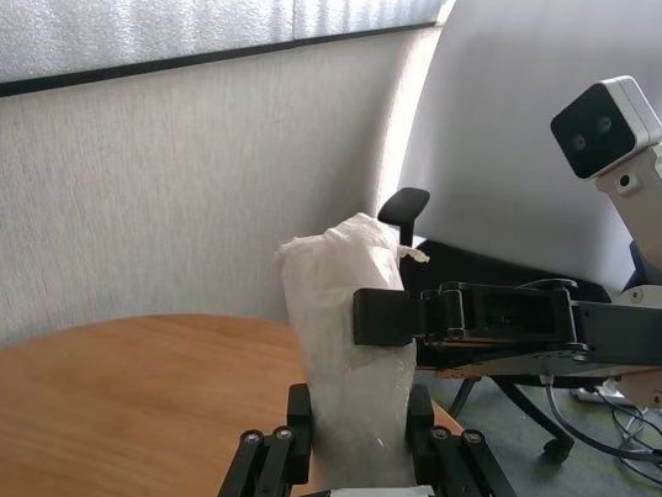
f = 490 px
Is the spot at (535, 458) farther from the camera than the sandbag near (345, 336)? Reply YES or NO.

YES.

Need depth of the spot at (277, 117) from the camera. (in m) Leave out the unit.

0.824

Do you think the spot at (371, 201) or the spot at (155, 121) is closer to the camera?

spot at (155, 121)

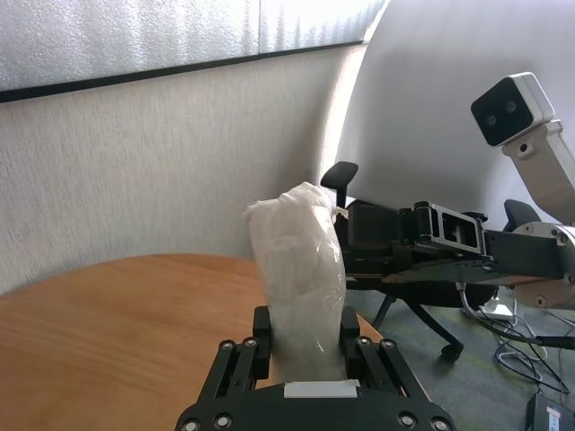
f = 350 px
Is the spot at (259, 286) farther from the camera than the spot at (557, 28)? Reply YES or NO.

NO.

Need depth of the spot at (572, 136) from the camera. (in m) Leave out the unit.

0.948

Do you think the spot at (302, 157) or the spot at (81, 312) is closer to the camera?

spot at (81, 312)

